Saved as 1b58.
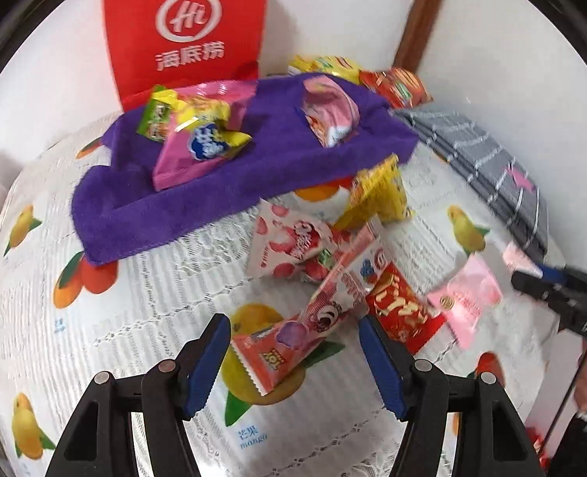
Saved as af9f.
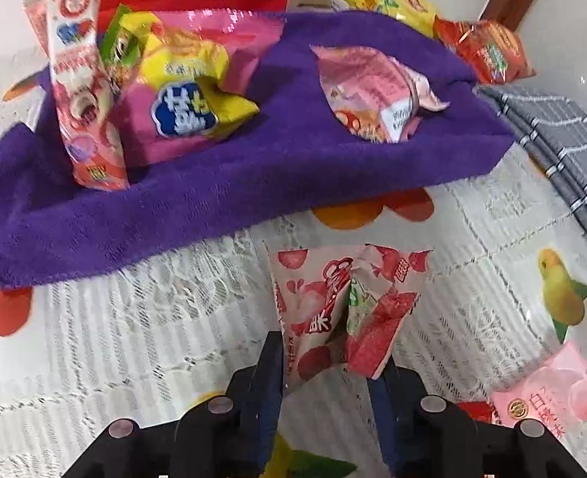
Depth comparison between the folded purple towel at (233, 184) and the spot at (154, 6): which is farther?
The spot at (154, 6)
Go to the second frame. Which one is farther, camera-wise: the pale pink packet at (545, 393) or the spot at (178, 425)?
The pale pink packet at (545, 393)
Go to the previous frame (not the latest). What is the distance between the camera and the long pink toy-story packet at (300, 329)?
123 mm
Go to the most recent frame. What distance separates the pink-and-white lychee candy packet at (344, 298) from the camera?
109 mm
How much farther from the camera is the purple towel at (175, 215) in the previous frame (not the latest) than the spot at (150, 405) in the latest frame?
41 mm
